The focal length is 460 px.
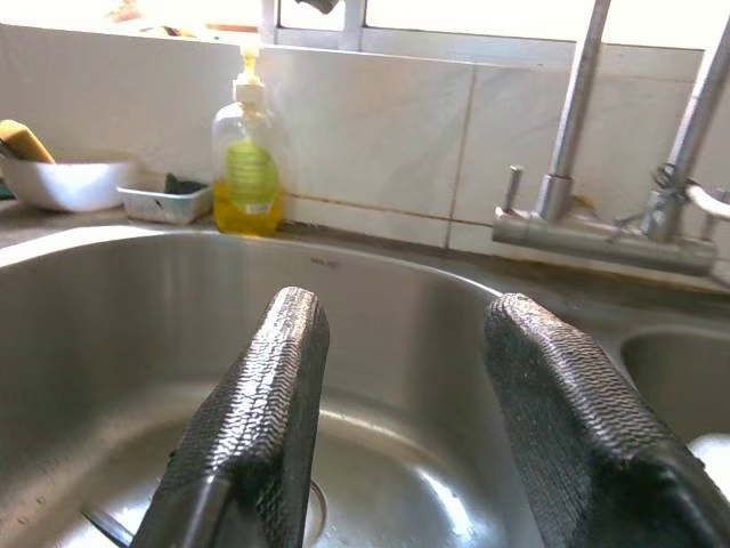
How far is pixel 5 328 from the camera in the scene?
1.156 feet

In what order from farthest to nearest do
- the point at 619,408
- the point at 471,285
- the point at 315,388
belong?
the point at 471,285, the point at 315,388, the point at 619,408

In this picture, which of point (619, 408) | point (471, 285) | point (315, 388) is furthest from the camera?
point (471, 285)

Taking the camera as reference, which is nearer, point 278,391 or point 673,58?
point 278,391

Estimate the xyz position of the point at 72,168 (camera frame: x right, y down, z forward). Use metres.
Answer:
(-0.292, -0.101, 0.454)

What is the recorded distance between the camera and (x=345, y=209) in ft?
1.676

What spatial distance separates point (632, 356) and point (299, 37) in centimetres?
48.9

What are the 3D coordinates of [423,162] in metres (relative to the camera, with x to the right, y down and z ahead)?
(0.060, -0.111, 0.477)

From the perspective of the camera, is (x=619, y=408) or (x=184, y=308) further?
(x=184, y=308)

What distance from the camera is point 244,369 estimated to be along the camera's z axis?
2.67 inches

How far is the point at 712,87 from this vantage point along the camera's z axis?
0.319 meters

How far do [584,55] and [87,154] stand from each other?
555mm

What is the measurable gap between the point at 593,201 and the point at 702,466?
0.443 metres

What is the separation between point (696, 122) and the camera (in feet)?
1.075

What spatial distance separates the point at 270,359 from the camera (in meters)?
0.070

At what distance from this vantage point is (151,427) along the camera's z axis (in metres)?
0.465

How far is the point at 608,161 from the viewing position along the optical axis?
435 millimetres

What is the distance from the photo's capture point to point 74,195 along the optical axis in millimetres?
469

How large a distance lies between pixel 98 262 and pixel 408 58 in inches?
13.86

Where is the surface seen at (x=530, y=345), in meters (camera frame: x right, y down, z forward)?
(0.028, 0.013, 0.079)

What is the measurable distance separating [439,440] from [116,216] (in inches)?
15.94

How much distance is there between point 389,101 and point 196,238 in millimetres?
241
